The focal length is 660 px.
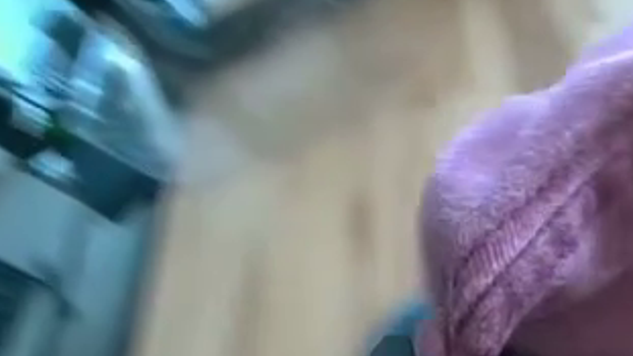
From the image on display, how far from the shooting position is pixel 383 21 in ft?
1.999

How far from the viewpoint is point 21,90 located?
0.834m

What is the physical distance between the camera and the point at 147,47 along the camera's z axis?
70.7 cm

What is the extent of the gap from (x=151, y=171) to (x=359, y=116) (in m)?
0.225

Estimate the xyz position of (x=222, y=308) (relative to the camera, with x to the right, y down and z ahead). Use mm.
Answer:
(-73, 104, 523)

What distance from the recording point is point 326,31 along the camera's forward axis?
65.9 cm

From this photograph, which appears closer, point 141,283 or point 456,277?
point 456,277

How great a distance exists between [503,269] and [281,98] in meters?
0.555

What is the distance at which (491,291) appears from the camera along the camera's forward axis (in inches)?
3.63

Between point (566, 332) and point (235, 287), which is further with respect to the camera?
point (235, 287)

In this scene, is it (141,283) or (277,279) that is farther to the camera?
(141,283)

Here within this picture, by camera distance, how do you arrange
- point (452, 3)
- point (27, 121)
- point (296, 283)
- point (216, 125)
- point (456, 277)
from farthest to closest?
1. point (27, 121)
2. point (216, 125)
3. point (452, 3)
4. point (296, 283)
5. point (456, 277)

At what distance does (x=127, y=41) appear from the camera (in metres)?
0.697

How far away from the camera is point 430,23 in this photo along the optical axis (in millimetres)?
566

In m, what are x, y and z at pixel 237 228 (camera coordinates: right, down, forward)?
(-0.066, 0.044, 0.569)

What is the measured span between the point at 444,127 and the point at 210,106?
0.304m

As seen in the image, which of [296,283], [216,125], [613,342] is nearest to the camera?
[613,342]

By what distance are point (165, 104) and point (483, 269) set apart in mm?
644

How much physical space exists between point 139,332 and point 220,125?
8.73 inches

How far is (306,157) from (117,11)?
270 mm

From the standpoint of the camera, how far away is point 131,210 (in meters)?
0.688

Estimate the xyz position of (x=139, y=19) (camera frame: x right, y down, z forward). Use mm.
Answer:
(-176, -158, 703)

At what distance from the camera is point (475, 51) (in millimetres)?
513
